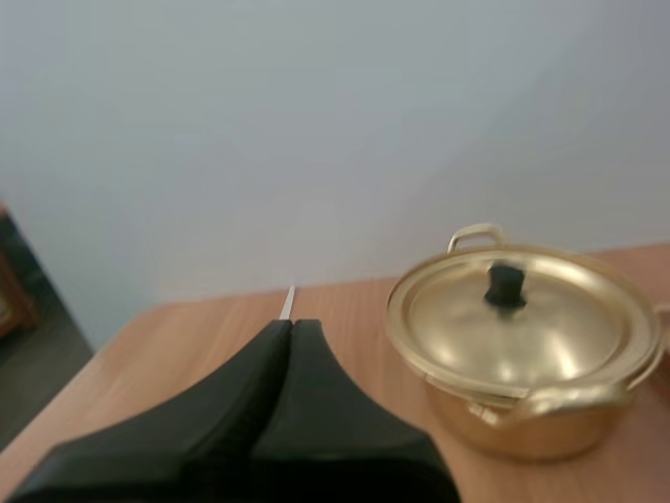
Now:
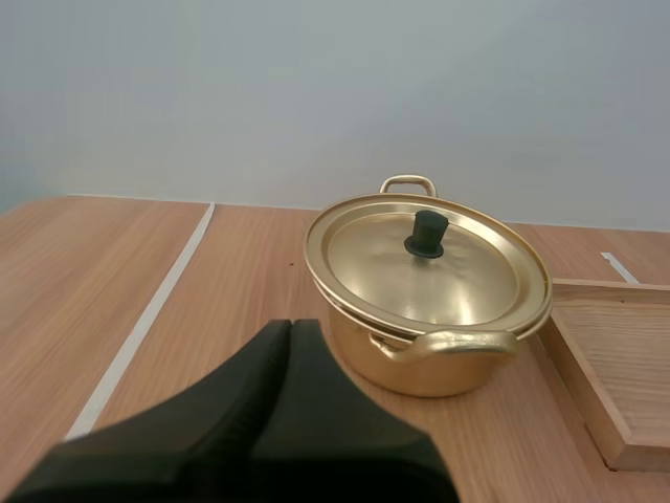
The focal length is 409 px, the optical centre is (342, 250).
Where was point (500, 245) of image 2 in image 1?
[586, 285]
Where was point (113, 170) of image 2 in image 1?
[202, 273]
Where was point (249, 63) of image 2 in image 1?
[305, 157]
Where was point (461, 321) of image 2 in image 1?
[561, 375]
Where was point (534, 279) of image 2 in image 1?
[634, 314]
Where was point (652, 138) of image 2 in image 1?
out of view
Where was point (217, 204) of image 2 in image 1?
[297, 287]
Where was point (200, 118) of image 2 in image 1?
[270, 214]
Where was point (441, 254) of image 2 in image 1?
[524, 304]
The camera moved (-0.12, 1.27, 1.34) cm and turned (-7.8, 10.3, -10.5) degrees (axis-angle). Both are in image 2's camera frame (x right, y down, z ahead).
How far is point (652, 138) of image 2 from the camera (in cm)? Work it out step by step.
In image 1: out of view, so can't triangulate
Estimated depth ≈ 44.6 cm
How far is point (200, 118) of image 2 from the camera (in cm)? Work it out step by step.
In image 1: (270, 214)
Lens distortion: small
With the camera's turn undone = (270, 214) rotated by (7.8, -10.3, 10.5) degrees = (202, 133)
Shift in y = 133 − 118 = 15 px
Pixels from centre = 133 − 250 = -117 px
Depth = (focal length × move down − pixels from centre × move ahead) / shift = (409 × 1.27 − (-117) × 1.34) / 15 = (519.43 − (-156.78)) / 15 = 676.21 / 15 = 45.1 cm
